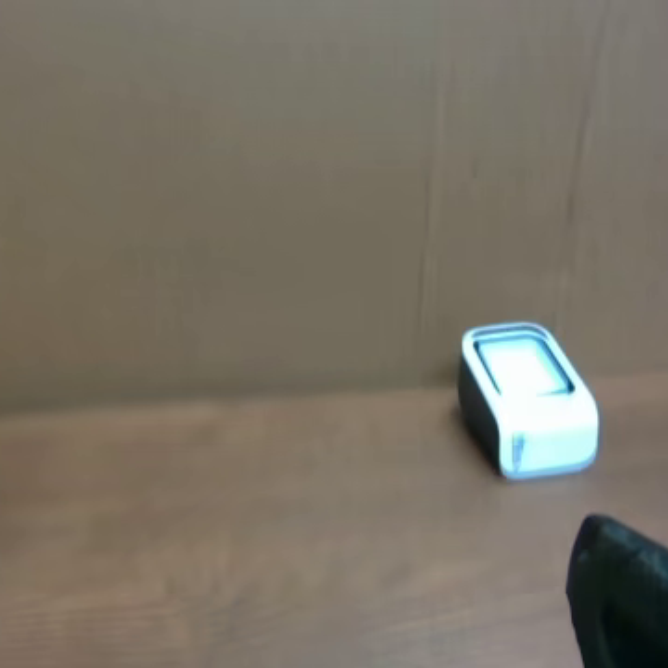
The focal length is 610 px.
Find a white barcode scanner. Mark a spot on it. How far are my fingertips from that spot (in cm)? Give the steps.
Where the fingertips would meet: pixel (238, 549), depth ≈ 9.5 cm
White barcode scanner: pixel (526, 399), depth ≈ 52.8 cm
Forward = object depth − fingertip depth = 52.8 − 9.5 = 43.3 cm
Right of the fingertips ≈ 24.8 cm
Down from the fingertips ≈ 2.2 cm
Total distance = √(forward² + right² + down²) = √(43.3² + 24.8² + 2.2²) = 49.9 cm
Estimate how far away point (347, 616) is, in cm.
42.2
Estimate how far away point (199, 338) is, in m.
0.673
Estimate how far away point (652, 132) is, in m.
0.560
